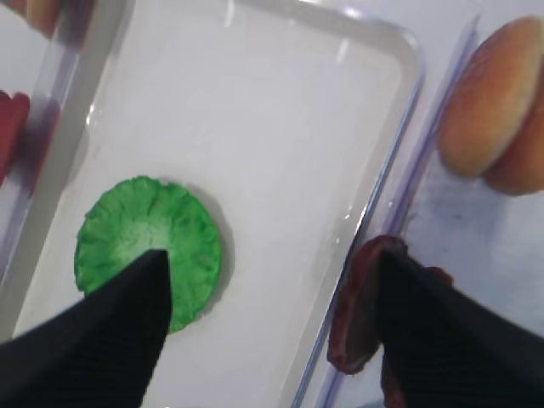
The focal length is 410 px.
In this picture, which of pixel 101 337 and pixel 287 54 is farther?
pixel 287 54

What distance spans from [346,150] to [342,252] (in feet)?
0.261

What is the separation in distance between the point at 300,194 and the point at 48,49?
23.1cm

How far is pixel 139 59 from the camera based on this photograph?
1.146 ft

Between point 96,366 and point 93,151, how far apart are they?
313 millimetres

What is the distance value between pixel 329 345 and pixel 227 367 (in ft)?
0.399

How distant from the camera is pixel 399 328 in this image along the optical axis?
4.10 inches

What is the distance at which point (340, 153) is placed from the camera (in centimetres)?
32.5

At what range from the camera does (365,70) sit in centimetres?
31.6

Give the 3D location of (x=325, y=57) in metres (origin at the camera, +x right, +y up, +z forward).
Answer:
(0.040, 0.105, 0.326)

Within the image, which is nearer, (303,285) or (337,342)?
(337,342)

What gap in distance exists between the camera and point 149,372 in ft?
0.341

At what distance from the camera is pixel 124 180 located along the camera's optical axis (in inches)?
13.01

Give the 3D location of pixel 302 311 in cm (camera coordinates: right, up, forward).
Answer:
(2.2, -9.6, 33.0)

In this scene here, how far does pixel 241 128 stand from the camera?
337mm

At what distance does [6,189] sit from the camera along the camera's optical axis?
14.43 inches
